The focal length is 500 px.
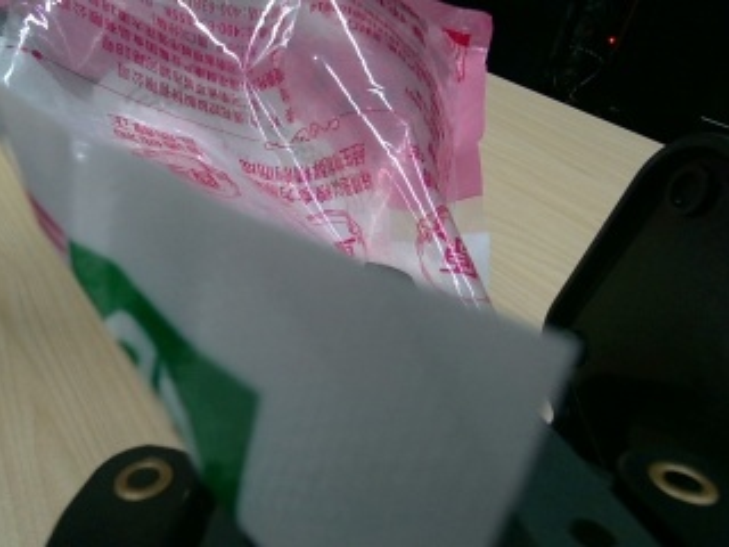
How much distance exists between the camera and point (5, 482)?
0.609 feet

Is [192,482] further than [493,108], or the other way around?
[493,108]

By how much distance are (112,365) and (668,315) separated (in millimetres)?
227

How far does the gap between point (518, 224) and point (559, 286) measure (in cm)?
6.3

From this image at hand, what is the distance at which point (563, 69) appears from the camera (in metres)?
1.747

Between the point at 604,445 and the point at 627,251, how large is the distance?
0.045 metres

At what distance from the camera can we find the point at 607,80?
1845mm

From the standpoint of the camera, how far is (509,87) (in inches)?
21.75

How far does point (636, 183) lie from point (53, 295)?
277mm

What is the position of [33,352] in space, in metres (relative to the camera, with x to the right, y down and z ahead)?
(-0.166, 0.039, 0.232)

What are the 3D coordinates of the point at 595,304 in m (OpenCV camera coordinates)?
(0.058, 0.008, 0.130)

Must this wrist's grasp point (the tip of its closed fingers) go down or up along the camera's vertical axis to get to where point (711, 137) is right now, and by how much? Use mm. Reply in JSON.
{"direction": "up", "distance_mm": 32}

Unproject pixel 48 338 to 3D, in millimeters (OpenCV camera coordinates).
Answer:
(-162, 33, 239)

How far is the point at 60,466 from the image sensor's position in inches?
7.60

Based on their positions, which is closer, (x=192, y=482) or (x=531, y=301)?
(x=192, y=482)

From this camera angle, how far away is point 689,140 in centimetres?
10.4

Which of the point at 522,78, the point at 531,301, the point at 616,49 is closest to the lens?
the point at 531,301

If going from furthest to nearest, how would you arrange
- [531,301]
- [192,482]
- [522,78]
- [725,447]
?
[522,78] > [531,301] > [725,447] > [192,482]

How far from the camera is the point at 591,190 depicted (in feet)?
1.325

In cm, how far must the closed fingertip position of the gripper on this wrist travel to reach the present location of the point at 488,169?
32.8

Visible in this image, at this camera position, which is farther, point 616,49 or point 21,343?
point 616,49

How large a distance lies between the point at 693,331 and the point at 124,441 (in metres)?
0.206

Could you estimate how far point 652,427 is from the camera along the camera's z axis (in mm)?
109

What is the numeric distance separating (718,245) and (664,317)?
0.019m

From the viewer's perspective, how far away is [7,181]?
332 mm

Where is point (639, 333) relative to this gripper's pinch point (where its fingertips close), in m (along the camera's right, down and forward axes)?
(0.062, 0.007, 0.002)

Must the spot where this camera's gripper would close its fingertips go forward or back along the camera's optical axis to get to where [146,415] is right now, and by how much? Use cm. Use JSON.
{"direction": "forward", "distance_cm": 10.3}
